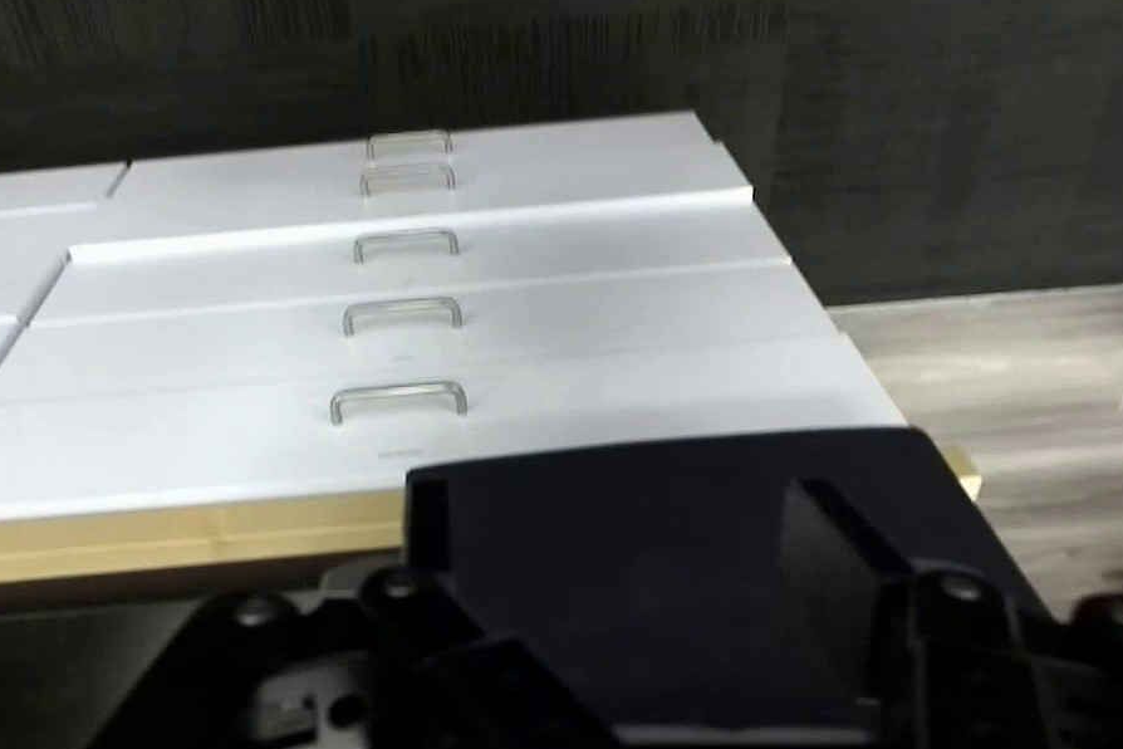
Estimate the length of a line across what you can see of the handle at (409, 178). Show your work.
Real span ≈ 12.2 cm
Endpoints: (359, 182), (454, 175)
Apparent span = √((454 − 359)² + (182 − 175)²) = 95 px
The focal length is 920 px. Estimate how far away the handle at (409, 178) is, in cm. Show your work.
Distance from the camera = focal length × real span / apparent span = 920 × 12.2 / 95 = 118.1 cm
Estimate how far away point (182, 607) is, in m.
0.66
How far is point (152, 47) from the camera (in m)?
1.35
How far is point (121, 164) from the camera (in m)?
1.34
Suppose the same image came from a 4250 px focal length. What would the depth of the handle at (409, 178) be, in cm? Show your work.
Distance from the camera = focal length × real span / apparent span = 4250 × 12.2 / 95 = 545.8 cm
